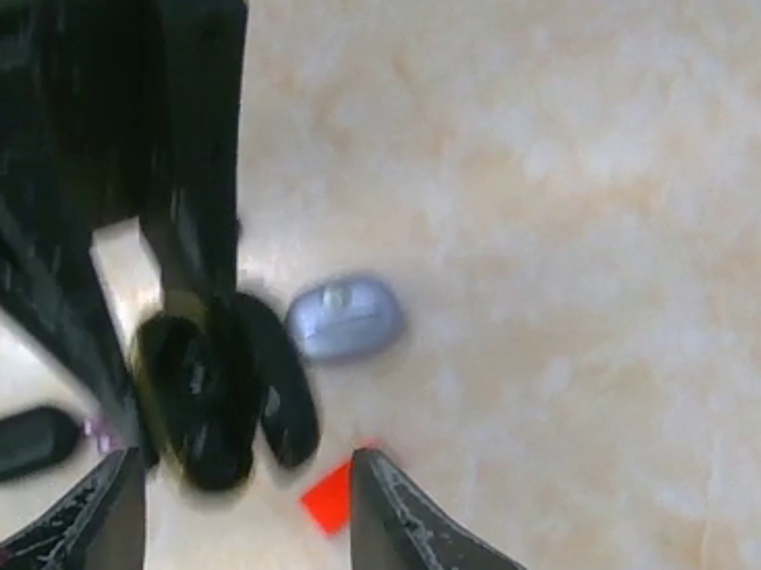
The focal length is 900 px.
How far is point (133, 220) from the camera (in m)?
0.280
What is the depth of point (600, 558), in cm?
45.3
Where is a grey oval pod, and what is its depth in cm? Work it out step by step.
Pixel: (341, 320)
Endpoints: (334, 278), (354, 356)
Span in the image = √((354 - 334)² + (356 - 278)²) = 81 px
Actual span ≈ 4.4 cm
Depth = focal length × actual span / span in the image = 900 × 4.4 / 81 = 48.9 cm
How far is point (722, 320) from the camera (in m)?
0.476
